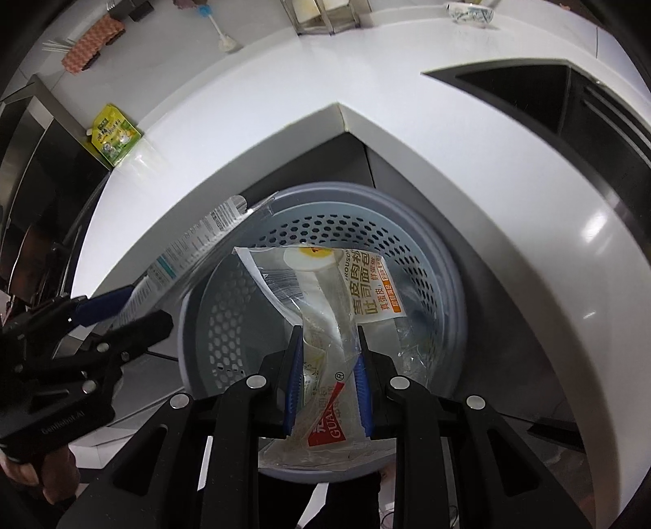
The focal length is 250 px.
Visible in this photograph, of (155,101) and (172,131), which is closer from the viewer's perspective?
(172,131)

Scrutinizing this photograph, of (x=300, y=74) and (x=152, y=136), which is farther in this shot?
(x=152, y=136)

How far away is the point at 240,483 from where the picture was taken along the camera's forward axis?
0.124ft

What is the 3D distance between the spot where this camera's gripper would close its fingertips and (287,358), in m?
0.043

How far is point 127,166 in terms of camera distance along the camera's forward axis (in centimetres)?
32.8

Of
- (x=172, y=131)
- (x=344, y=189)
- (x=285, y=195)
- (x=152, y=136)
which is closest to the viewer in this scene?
(x=344, y=189)

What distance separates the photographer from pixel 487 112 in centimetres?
9.8

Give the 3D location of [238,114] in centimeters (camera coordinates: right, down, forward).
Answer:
(-8.4, -15.5, 18.9)

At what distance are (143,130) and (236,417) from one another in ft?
2.678

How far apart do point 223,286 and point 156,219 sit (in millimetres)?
102

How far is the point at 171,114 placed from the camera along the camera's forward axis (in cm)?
42.2

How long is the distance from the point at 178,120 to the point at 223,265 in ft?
1.039

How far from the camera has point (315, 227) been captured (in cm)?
22.7

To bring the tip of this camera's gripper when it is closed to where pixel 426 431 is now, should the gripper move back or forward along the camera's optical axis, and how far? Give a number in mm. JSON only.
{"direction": "back", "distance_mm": 76}

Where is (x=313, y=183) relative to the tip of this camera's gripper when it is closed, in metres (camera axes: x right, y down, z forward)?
(-0.013, -0.114, 0.066)

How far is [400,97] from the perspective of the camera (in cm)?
11.8

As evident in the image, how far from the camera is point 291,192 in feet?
0.666

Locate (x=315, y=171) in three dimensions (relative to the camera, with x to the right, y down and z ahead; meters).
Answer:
(-0.012, -0.106, 0.235)

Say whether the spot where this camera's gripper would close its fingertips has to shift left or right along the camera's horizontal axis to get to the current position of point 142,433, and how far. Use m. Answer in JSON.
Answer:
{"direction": "left", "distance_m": 0.053}

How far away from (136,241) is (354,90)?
8.83 inches

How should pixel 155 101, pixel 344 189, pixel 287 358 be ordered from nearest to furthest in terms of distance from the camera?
pixel 287 358
pixel 344 189
pixel 155 101

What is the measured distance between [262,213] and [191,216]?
6.7 cm

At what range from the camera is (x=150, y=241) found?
0.195 meters

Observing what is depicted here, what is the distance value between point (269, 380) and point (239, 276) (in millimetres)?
206

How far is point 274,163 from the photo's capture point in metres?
0.198

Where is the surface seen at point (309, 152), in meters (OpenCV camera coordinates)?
(-0.016, -0.116, 0.212)

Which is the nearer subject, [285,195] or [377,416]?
[377,416]
